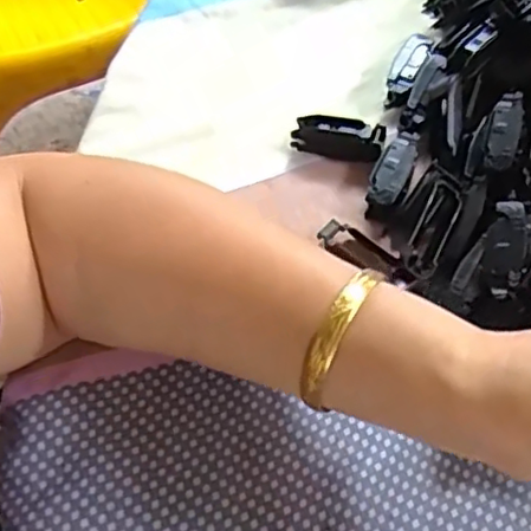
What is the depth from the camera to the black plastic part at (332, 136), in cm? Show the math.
Edge pixels: (291, 131), (384, 144)
Actual size parallel to the image plane ≈ 4.9 cm
Size in the image = √((384 − 291)² + (144 − 131)²) = 94 px
Focal length ≈ 720 px
Depth = focal length × actual size ÷ size in the image = 720 × 4.9 ÷ 94 = 37.5 cm
